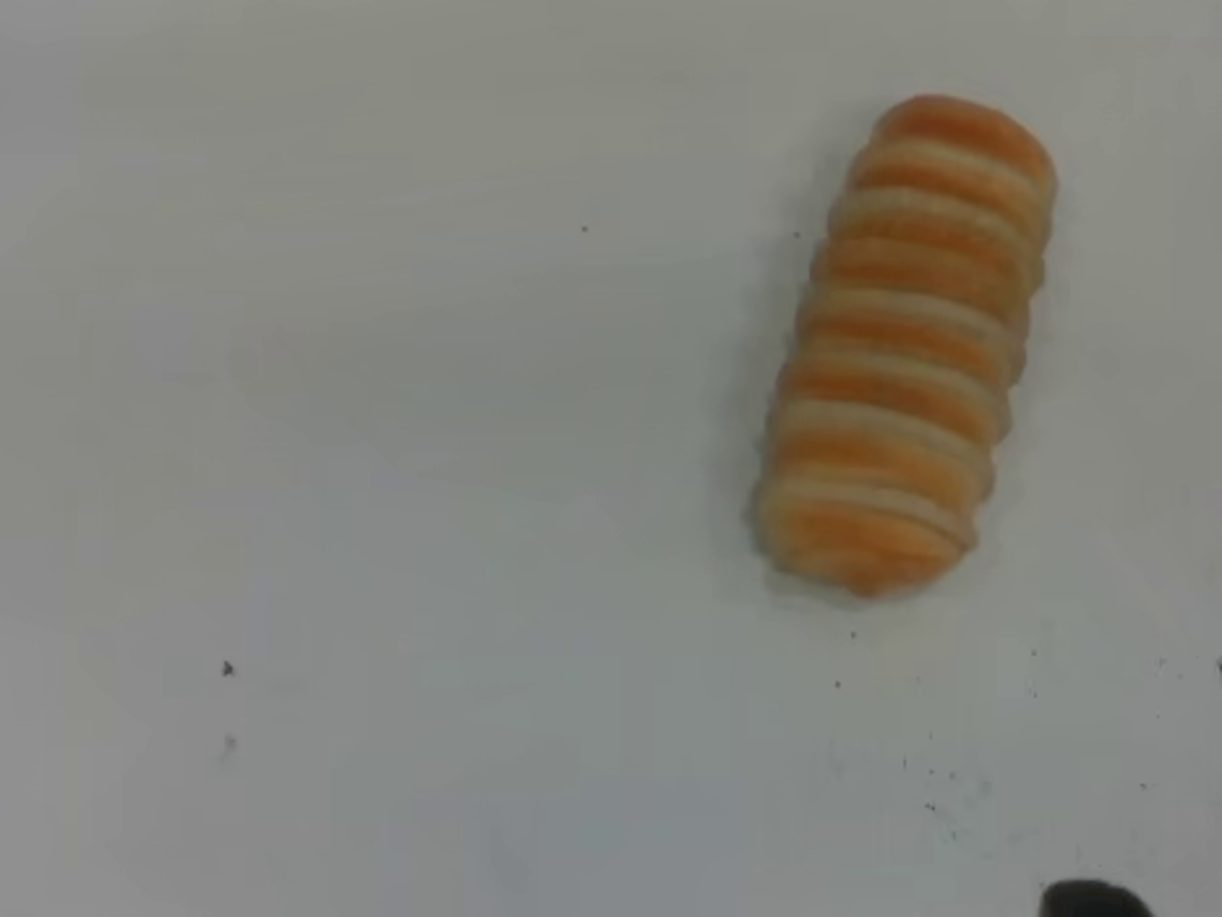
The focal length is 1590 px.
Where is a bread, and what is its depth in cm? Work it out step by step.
Position in the image: (889, 419)
Edge pixels: (840, 585), (980, 106)
Size in the image = √((980 − 840)² + (585 − 106)²) = 499 px
Actual size ≈ 14.3 cm
Depth = focal length × actual size ÷ size in the image = 1590 × 14.3 ÷ 499 = 45.6 cm
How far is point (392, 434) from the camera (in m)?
0.454
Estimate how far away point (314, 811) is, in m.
0.425
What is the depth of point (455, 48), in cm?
48.7
